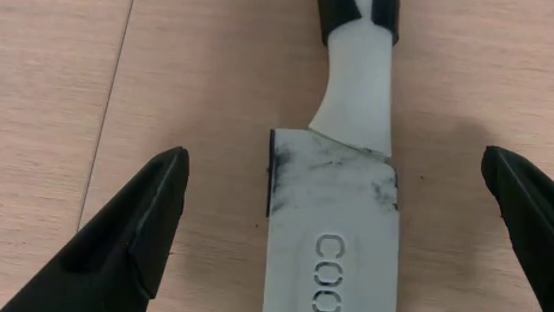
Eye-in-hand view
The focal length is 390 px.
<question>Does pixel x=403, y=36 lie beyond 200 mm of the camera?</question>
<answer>No.</answer>
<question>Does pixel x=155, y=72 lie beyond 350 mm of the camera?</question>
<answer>No.</answer>
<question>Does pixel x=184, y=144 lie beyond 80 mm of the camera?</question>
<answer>Yes.</answer>
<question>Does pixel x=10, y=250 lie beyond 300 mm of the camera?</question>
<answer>No.</answer>
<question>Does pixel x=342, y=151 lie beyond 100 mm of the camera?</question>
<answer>Yes.</answer>
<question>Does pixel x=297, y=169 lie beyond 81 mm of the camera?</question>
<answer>Yes.</answer>
